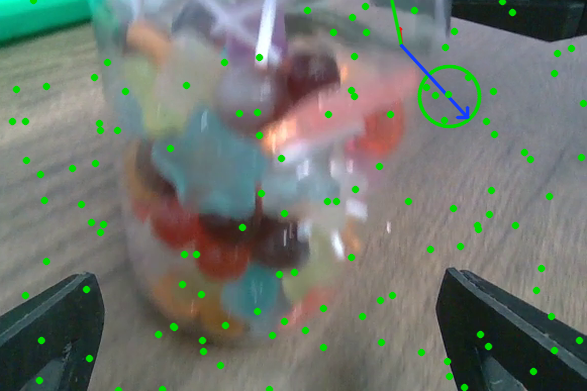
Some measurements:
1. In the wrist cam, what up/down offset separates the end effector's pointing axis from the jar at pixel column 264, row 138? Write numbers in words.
Four centimetres up
